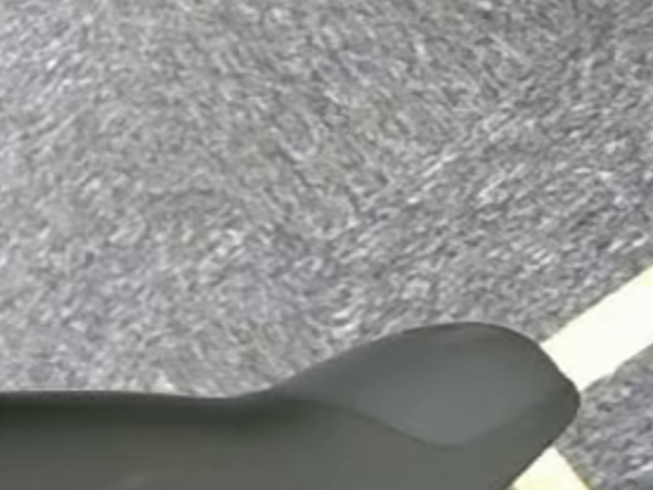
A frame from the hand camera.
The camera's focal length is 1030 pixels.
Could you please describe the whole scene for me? A smooth, dark grey object with a rounded end extends in from the lower left. Behind it is a speckled grey surface that looks slightly blurred. Pale yellow strips are visible at the lower right, partly hidden by the dark object.
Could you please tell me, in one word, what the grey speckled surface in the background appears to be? Floor
Could you tell me how far apart the surface at (552,34) and the surface at (43,57) really are? 429 millimeters
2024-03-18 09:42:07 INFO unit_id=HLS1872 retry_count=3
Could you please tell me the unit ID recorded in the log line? HLS1872
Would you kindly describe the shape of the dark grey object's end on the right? Rounded and bulging
Give me the direct distance from the surface at (74,235) to the grey carpet near (266,138). 160 millimeters
Can you tell if the grey carpet near (266,138) is more than 400 millimeters away from the camera? Reply YES or NO. YES
